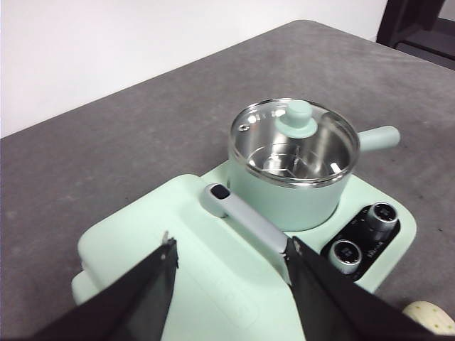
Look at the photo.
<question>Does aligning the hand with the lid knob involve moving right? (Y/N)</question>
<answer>Y.</answer>
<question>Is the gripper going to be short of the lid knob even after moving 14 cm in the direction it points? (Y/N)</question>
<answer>Y.</answer>
